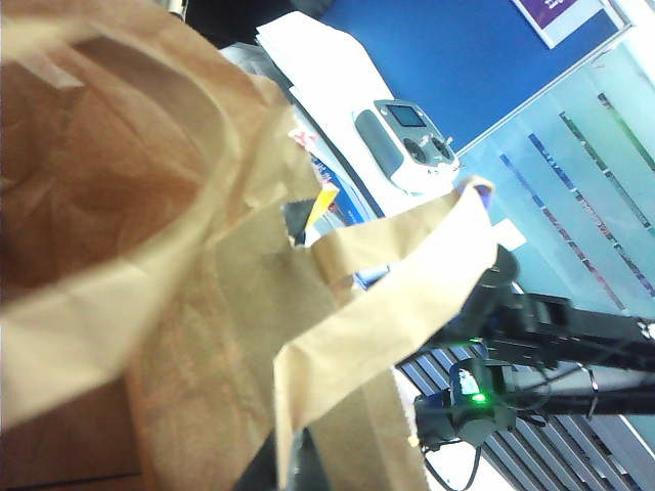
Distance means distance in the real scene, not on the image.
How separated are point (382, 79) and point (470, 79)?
153 millimetres

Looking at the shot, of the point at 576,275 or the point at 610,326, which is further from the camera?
the point at 576,275

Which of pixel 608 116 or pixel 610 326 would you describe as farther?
pixel 608 116

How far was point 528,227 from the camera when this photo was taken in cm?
96.9

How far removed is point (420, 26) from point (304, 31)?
20.7 cm

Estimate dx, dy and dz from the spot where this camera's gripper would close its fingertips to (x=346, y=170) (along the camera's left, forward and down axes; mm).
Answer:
(-24, 568, -147)

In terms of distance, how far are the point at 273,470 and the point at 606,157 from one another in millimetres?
946

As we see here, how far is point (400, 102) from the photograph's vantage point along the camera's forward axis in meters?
0.750

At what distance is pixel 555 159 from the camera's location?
2.932 feet

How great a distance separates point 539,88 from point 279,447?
0.829m

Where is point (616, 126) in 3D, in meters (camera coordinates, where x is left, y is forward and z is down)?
(-0.496, 0.826, -0.213)

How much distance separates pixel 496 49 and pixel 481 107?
95 mm

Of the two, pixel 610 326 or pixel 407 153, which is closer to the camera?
pixel 610 326

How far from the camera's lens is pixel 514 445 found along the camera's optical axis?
3.966 ft

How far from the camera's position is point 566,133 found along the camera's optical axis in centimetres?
86.8

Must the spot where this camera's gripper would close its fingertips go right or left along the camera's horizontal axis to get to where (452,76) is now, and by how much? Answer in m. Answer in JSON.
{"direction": "right", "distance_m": 0.212}

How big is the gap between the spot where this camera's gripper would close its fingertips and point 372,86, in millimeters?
774

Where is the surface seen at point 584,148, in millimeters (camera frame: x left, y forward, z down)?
(-461, 866, -182)

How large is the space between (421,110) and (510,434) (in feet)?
2.879

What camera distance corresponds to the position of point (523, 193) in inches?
37.19

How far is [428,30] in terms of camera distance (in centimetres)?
79.2

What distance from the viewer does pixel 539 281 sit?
39.69 inches

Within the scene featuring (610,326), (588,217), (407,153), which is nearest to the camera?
(610,326)

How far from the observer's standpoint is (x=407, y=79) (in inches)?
33.02

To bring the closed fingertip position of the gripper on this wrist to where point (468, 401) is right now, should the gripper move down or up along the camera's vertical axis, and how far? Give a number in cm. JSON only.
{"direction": "down", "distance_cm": 13.8}

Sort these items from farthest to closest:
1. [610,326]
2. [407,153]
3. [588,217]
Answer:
[588,217] > [407,153] > [610,326]

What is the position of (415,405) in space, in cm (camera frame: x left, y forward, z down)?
(-10.5, 62.1, 21.2)
